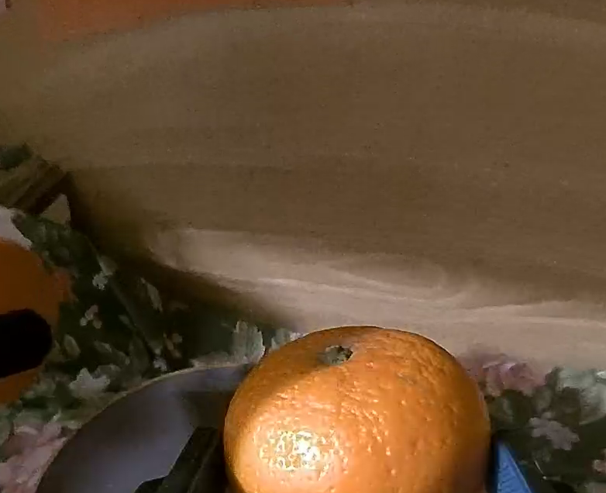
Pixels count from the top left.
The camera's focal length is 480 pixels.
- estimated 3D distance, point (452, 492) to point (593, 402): 19.4 centimeters
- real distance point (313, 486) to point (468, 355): 20.8 centimeters
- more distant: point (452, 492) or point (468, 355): point (468, 355)
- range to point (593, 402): 22.4 centimeters
